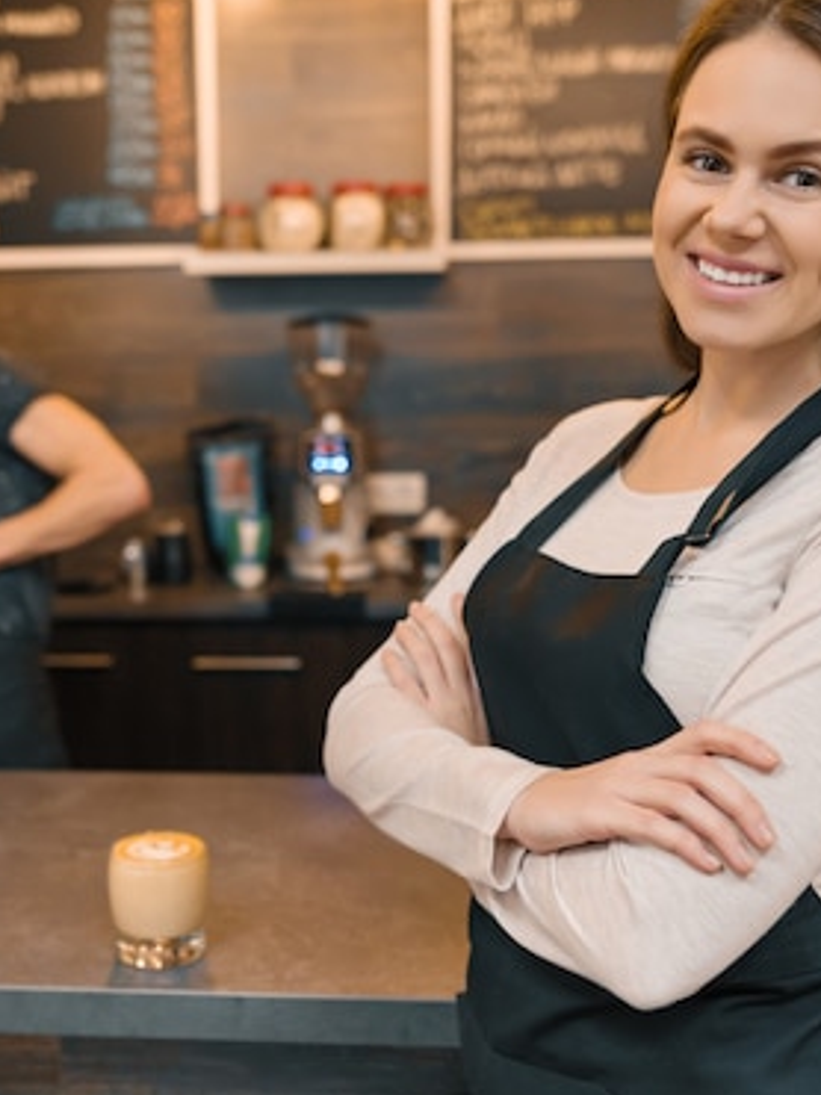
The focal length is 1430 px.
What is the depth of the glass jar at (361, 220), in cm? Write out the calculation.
Edges: (357, 180), (357, 252)
Physical size ≈ 18.5 cm
Size in the image = 252 - 180 = 72 px
Depth = focal length * physical size / size in the image = 1430 * 18.5 / 72 = 367.4 cm
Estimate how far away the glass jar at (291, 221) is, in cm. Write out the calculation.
Edges: (291, 180), (291, 253)
Physical size ≈ 18.6 cm
Size in the image = 253 - 180 = 73 px
Depth = focal length * physical size / size in the image = 1430 * 18.6 / 73 = 364.4 cm
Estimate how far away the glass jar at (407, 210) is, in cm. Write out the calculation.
Edges: (407, 181), (407, 247)
Physical size ≈ 17.1 cm
Size in the image = 247 - 181 = 66 px
Depth = focal length * physical size / size in the image = 1430 * 17.1 / 66 = 370.5 cm
